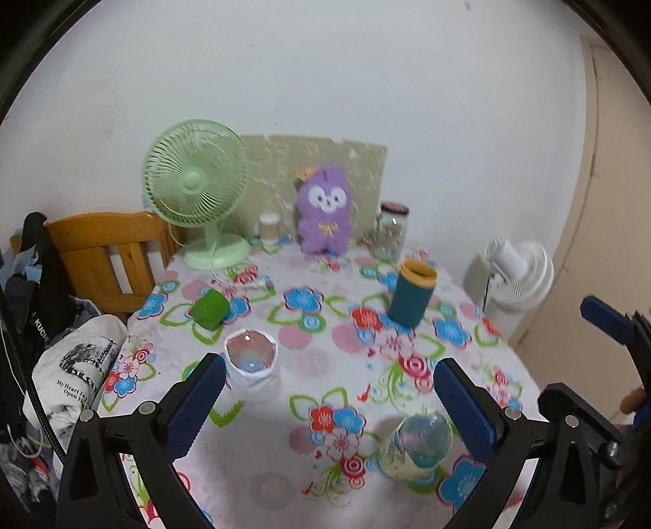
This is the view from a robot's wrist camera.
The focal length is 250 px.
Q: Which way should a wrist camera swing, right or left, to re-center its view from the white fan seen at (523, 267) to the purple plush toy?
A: left
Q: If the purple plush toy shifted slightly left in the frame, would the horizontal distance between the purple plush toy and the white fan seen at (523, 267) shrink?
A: no
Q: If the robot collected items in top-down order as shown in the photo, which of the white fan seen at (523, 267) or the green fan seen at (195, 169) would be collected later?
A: the white fan
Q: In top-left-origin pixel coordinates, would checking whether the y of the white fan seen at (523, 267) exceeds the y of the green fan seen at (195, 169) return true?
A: yes
